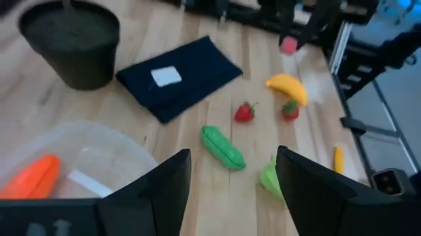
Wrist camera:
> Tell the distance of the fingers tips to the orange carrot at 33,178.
Around 244 mm
